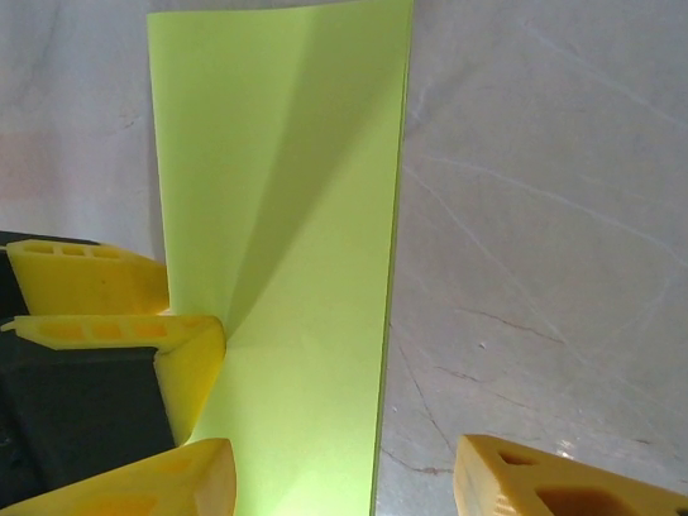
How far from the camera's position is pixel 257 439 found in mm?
181

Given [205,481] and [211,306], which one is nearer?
[205,481]

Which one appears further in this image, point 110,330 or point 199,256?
point 199,256

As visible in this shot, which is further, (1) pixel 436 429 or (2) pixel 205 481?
(1) pixel 436 429

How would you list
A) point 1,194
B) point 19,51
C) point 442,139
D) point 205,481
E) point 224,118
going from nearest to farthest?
point 205,481
point 442,139
point 224,118
point 19,51
point 1,194

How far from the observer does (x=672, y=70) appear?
0.268ft

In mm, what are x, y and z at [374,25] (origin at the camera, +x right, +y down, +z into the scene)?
(7, -54, 117)

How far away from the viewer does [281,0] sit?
5.35 inches

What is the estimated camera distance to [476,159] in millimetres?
107

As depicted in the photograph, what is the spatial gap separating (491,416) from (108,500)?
8.3 centimetres

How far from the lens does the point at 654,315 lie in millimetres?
89

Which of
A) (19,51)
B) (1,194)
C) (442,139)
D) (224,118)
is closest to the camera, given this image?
(442,139)

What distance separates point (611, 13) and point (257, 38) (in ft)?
0.309

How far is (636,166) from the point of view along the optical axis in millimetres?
87

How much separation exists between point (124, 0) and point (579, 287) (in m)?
0.190

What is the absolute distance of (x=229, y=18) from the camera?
15.1 cm

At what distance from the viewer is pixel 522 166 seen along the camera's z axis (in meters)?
0.100

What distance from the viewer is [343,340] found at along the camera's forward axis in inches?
5.69

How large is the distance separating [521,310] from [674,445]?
37 millimetres

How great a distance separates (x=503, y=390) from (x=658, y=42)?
73mm

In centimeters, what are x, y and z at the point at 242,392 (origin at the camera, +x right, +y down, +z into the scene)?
(-3.7, 4.9, 17.9)

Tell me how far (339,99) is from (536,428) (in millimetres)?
92

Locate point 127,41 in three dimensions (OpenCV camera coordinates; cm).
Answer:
(-8.4, -8.4, 19.4)
